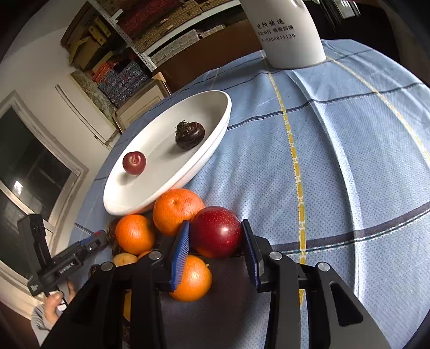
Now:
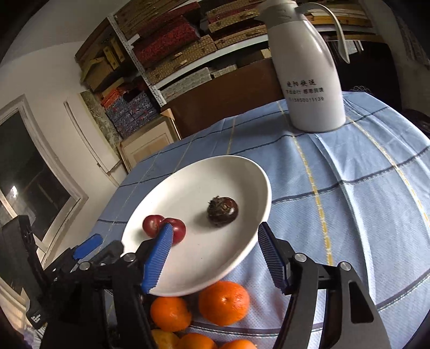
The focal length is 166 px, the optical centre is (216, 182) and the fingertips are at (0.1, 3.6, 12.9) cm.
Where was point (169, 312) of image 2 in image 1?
[129, 229]
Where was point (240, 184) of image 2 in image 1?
[210, 112]
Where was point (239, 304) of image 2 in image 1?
[188, 207]
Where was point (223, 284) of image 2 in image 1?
[174, 190]
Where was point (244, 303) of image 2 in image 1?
[194, 207]
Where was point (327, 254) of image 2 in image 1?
[293, 163]
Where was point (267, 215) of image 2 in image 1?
[224, 122]
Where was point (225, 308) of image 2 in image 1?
[172, 210]
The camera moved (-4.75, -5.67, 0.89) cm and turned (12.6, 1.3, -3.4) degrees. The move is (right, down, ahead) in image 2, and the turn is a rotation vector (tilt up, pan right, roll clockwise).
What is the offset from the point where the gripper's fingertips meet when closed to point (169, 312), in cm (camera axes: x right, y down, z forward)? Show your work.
Match in image 1: (129, 229)
Lens distortion: significant, but it mostly cancels in the depth
Corrected for the turn = (129, 229) rotated by (-12.6, -1.3, 3.4) degrees = (112, 267)
Parallax in x = 112 − 169 = -57 px
Pixels from centre = 112 − 216 = -104 px
Depth = (focal length × move right − pixels from centre × move ahead) ÷ parallax = (166 × (-4.75) − (-104) × 0.89) ÷ (-57) = (-788.5 − (-92.56)) ÷ (-57) = -695.94 ÷ (-57) = 12.2 cm
Right of the camera ≈ -4.6 cm
Down from the camera ≈ 12.9 cm
From the fingertips = (right, down, depth) − fingertips = (-4.6, 12.9, 12.2) − (0.1, 3.6, 12.9) = (-4.7, 9.3, -0.7) cm
Would closing now pinch that exact spot? no
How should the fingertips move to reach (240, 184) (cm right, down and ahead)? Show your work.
Match in image 1: (210, 112)
Lens distortion: too large to triangulate
Estimated depth ≈ 25.9 cm
Right of the camera ≈ 3.9 cm
Down from the camera ≈ 0.2 cm
From the fingertips = (right, down, depth) − fingertips = (3.9, 0.2, 25.9) − (0.1, 3.6, 12.9) = (3.8, -3.4, 13.0) cm
Would closing now pinch that exact spot? no
